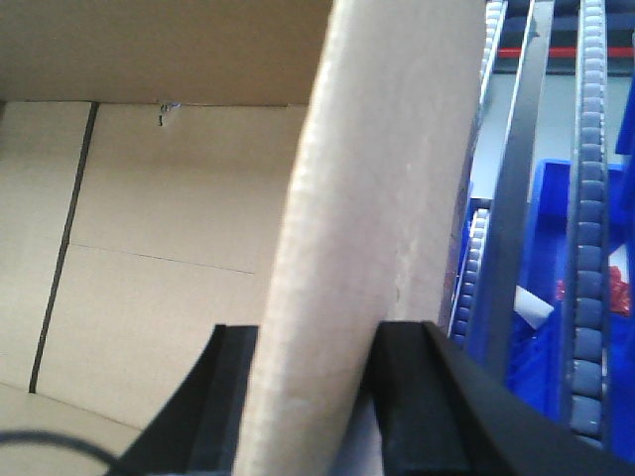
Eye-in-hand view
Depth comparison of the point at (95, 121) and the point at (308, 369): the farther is the point at (95, 121).
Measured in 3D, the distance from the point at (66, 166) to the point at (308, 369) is 42.6 centimeters.
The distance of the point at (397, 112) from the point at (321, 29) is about 16.9 centimeters.
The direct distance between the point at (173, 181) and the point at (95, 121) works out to 10.4 centimeters.
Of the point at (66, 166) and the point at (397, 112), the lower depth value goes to the point at (397, 112).
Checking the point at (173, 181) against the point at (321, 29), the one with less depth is the point at (321, 29).
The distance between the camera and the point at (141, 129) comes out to 41.7 centimeters.
